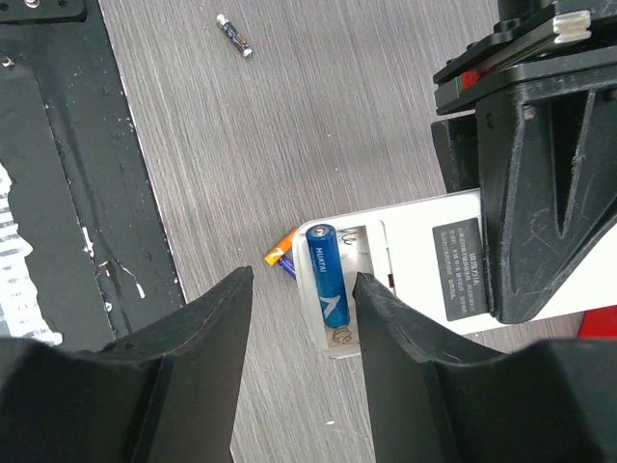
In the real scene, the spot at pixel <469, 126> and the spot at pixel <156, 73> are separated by 28 centimeters, point to point.
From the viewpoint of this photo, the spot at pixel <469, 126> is 15 centimeters away.
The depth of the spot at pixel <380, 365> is 10 centimeters.
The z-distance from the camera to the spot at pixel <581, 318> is 48 centimeters.
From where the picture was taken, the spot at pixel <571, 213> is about 12 centimeters away.
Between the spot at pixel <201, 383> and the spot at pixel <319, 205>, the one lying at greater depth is the spot at pixel <319, 205>.
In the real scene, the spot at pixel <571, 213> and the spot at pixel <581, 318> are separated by 46 centimeters, point to point.
